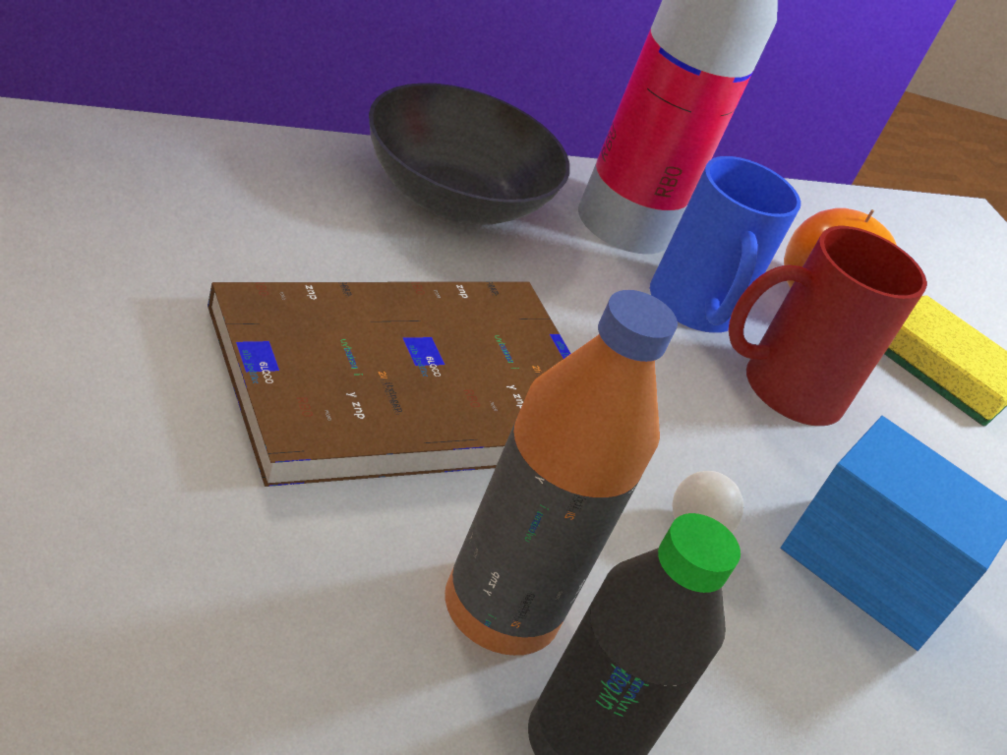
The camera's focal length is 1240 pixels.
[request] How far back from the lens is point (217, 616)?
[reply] It's roughly 570 millimeters from the lens.
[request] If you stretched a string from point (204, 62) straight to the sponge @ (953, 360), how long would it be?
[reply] The distance is about 647 millimeters.
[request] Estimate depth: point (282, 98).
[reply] Looks like 1087 millimeters.
